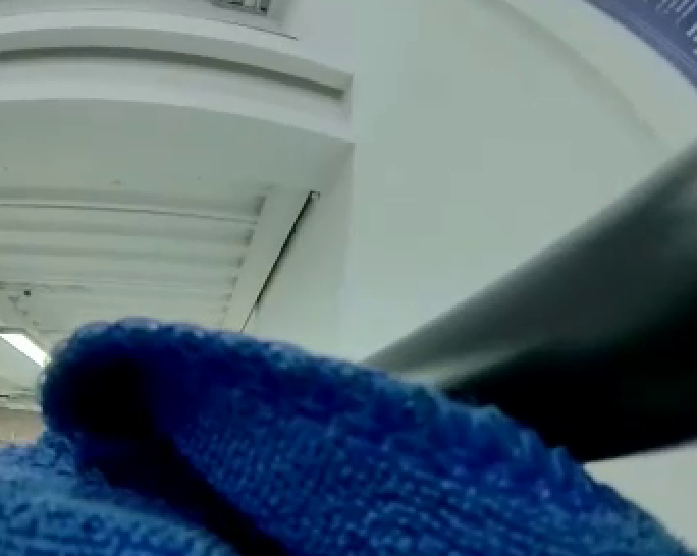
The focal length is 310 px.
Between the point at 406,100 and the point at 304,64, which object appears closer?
the point at 406,100

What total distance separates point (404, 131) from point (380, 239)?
26.7cm

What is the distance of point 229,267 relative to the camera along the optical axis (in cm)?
182.7

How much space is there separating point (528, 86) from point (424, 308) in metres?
0.43

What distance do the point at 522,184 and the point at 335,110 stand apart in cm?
76.8

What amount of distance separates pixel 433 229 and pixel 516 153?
21.2 cm

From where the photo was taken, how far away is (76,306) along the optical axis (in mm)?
1728

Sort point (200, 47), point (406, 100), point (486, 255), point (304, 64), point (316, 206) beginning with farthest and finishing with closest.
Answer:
point (316, 206) > point (304, 64) > point (200, 47) > point (406, 100) > point (486, 255)

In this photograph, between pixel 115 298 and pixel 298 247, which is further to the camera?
pixel 115 298

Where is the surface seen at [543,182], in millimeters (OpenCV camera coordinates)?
(279, -141, 420)

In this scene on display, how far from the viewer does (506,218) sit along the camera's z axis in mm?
476

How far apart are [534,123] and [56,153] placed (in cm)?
121.8

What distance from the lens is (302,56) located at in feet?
3.13

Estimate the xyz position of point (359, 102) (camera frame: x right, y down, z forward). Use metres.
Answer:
(0.049, -0.556, 0.948)

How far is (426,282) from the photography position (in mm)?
625

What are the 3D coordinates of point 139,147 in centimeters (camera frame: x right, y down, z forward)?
(-61.3, -42.6, 79.1)

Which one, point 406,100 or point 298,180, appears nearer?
point 406,100

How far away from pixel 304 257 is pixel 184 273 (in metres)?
0.99

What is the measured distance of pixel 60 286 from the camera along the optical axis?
4.959 ft

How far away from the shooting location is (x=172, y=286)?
72.27 inches

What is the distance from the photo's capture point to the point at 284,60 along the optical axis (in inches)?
36.80

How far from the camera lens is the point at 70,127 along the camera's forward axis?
2.119ft

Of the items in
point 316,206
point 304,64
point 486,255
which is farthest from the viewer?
point 316,206
